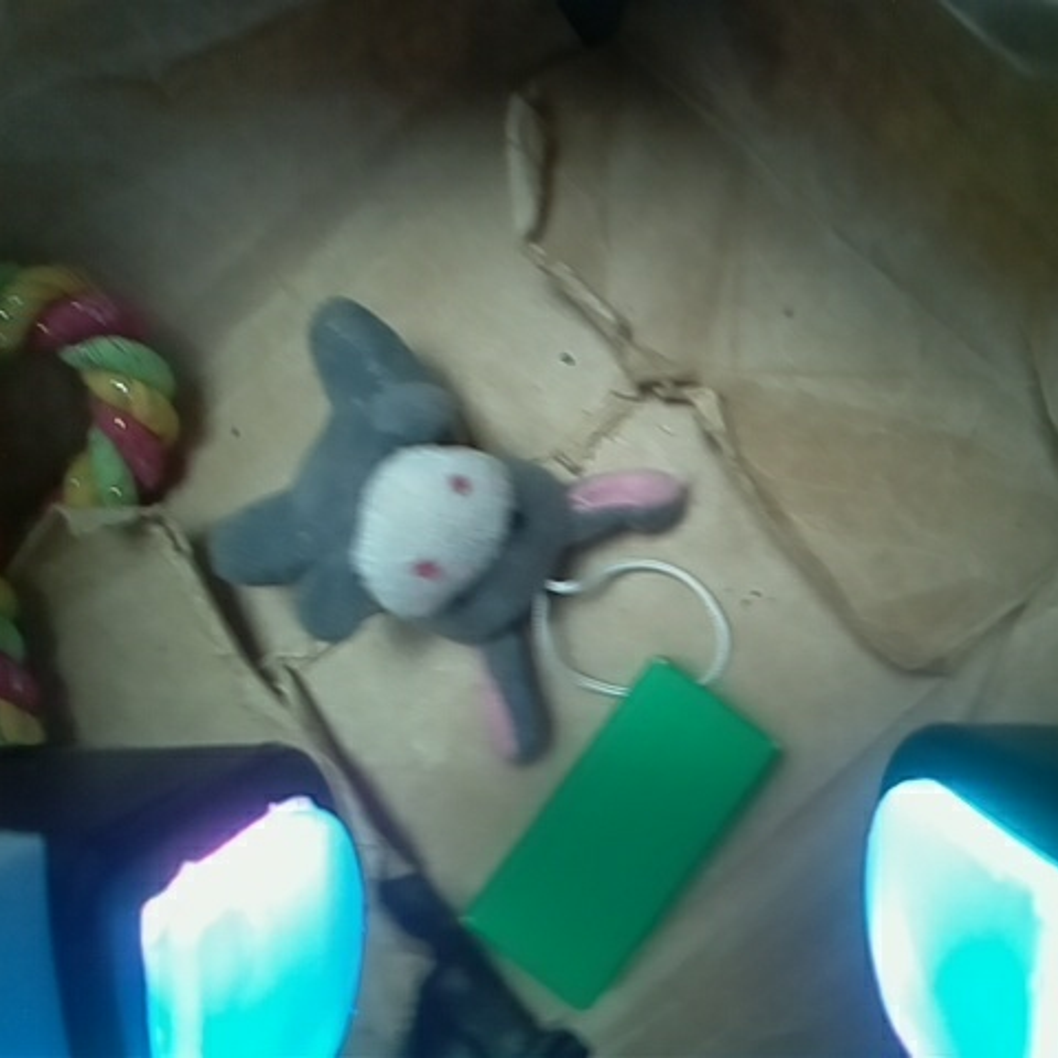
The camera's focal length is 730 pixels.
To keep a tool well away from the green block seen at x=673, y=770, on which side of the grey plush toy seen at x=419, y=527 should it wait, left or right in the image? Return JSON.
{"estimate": "left"}

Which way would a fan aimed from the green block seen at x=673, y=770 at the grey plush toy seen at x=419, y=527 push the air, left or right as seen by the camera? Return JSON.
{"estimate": "left"}

